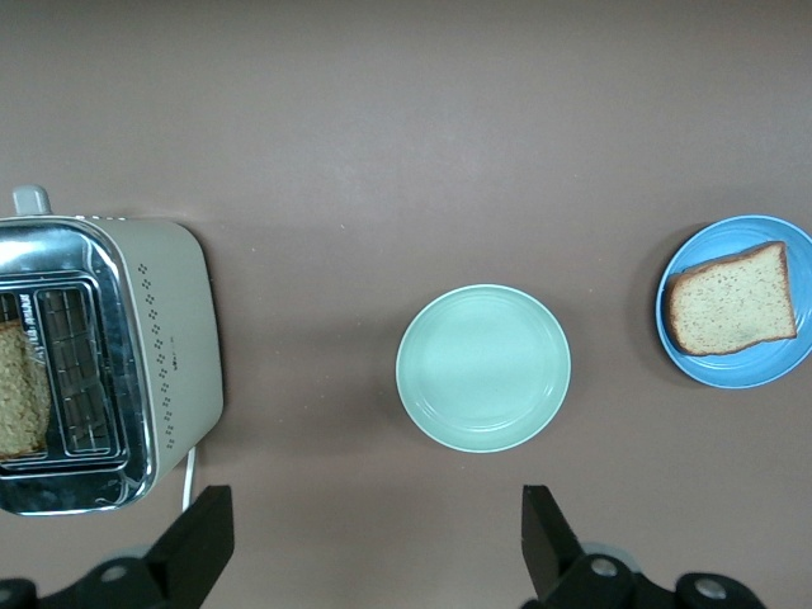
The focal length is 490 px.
Prompt: If the toaster were nudged toward the picture's centre line, which way would it travel, right or left?
Response: right

Prompt: Which direction, left or right, would the toaster travel in this view if relocated to the gripper's other side?
Response: right

